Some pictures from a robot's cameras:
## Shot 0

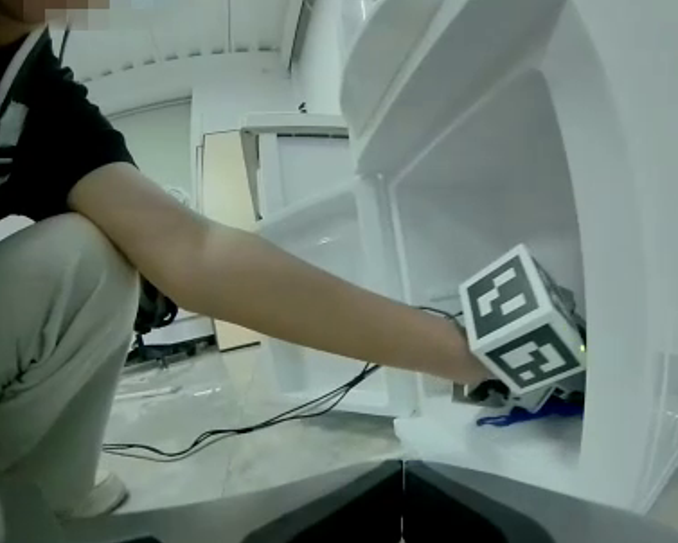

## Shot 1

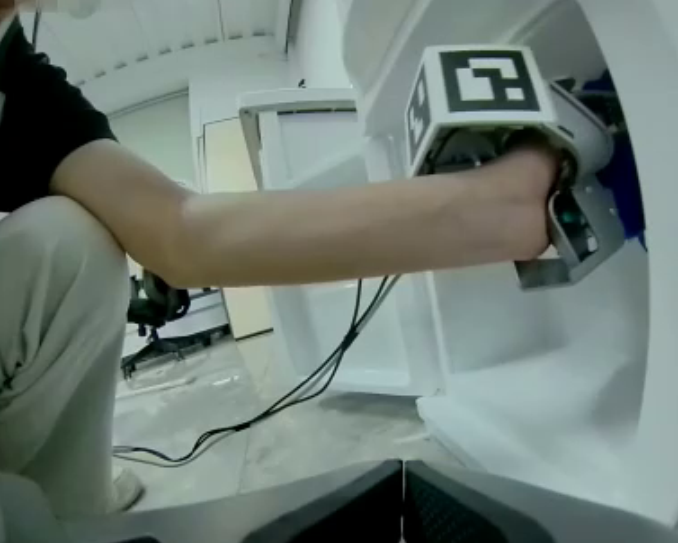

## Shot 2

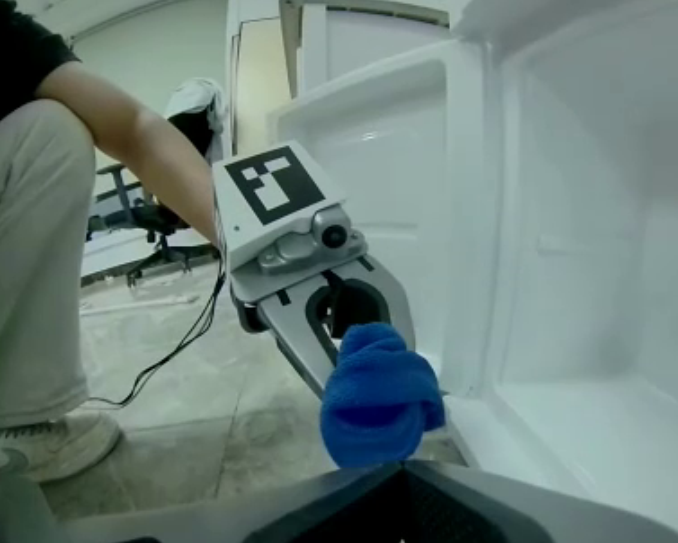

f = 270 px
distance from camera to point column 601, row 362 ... 0.196 m
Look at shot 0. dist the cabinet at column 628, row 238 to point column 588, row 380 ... 0.082 m
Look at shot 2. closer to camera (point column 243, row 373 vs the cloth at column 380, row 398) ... the cloth at column 380, row 398
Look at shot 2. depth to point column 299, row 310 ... 0.183 m
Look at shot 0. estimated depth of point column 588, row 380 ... 0.103 m
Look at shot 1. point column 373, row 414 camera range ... 0.393 m
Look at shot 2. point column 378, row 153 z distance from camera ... 0.314 m
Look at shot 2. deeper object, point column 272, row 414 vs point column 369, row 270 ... point column 272, row 414
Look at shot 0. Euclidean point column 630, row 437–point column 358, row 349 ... 0.199 m
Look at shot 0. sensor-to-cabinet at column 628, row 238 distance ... 0.086 m
